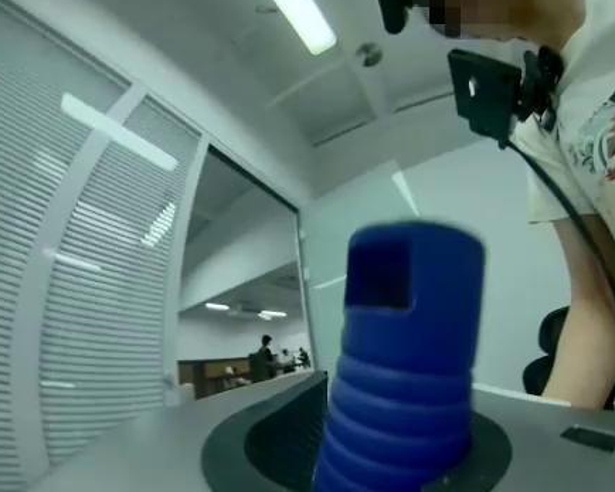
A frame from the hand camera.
The segment joining the surface at (228, 257) and the surface at (549, 257) has a length of 13.1 feet.
Of the surface at (228, 257) and the surface at (284, 233), the one in front from the camera's view is the surface at (284, 233).
Comparing how far the surface at (320, 214) and the surface at (549, 257) are from the camera, the farther is the surface at (320, 214).
From where the picture was taken, the surface at (252, 272) is about 10.5 feet away.
The estimated depth of the surface at (523, 226) from the camera is 3.4 feet.
The depth of the surface at (243, 210) is 12.4 feet.
